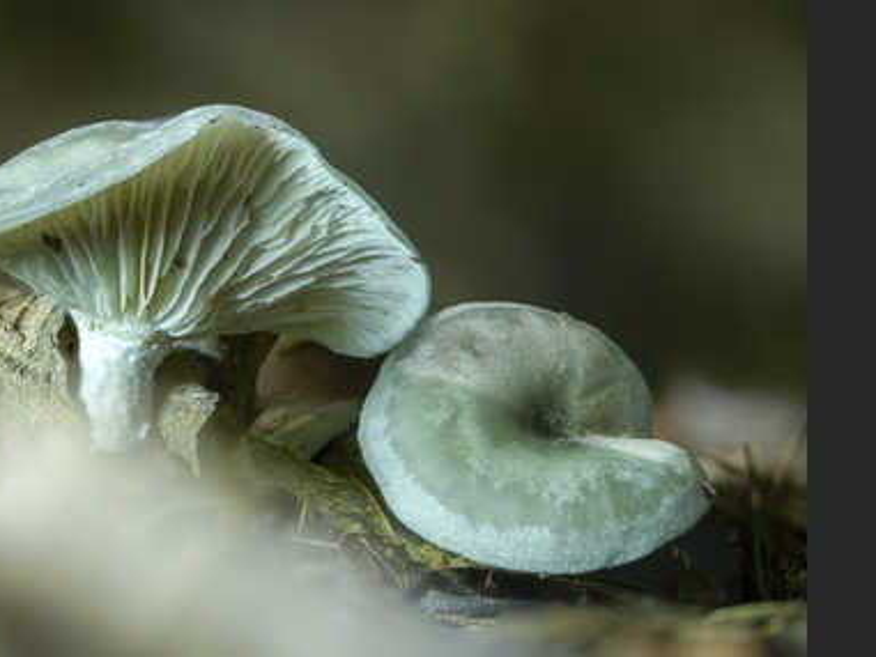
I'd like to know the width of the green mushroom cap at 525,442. 3.8 cm.
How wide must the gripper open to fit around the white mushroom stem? 0.9 cm.
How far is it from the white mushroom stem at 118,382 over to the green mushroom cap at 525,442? 4.8 cm.
